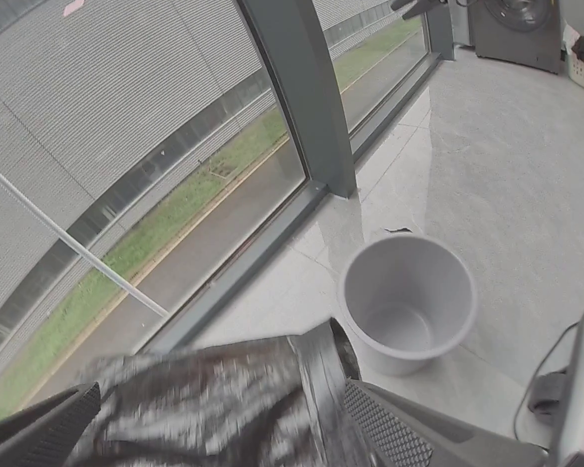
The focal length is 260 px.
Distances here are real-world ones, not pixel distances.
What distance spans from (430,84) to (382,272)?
1.336 metres

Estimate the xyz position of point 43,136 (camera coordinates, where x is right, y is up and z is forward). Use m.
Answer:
(-0.444, 0.200, 0.323)

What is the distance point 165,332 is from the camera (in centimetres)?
66.8

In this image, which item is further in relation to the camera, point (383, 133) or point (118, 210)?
point (383, 133)

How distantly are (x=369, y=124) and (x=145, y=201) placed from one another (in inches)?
37.86

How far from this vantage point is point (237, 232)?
2.614 feet

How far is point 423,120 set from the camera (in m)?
1.109

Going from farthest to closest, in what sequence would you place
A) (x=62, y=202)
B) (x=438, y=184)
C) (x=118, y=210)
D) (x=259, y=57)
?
(x=438, y=184) > (x=259, y=57) > (x=118, y=210) > (x=62, y=202)

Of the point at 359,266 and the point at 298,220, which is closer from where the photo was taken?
the point at 359,266

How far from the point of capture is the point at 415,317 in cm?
58.7

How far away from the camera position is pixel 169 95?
0.499 metres

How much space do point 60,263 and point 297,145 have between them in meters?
0.773

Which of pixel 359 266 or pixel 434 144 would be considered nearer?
pixel 359 266

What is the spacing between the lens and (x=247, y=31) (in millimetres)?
585

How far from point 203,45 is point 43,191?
49.1 centimetres

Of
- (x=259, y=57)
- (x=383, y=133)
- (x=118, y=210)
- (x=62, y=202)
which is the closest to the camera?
(x=62, y=202)

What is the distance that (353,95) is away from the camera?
1062mm

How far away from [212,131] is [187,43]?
0.728 feet

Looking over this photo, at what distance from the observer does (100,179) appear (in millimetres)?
439

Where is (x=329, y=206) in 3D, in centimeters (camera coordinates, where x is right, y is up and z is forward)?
(13.1, 9.3, 91.0)

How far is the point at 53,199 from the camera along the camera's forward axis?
37.0 centimetres

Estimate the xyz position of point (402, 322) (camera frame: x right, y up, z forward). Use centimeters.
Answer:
(26.4, -19.9, 58.4)

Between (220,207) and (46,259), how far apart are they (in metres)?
0.471
